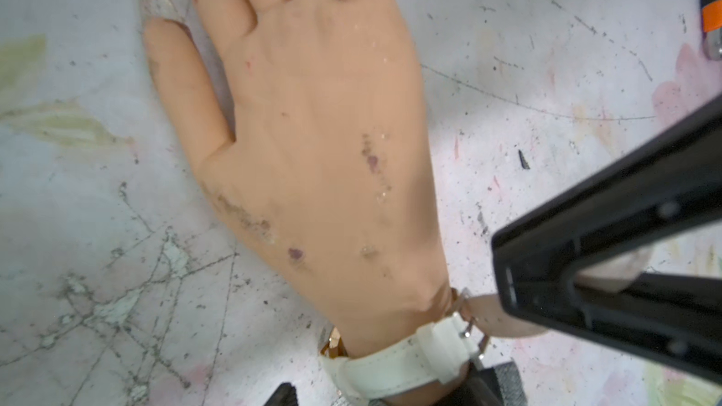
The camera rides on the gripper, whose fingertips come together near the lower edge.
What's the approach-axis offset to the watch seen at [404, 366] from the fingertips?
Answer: Roughly 7 mm.
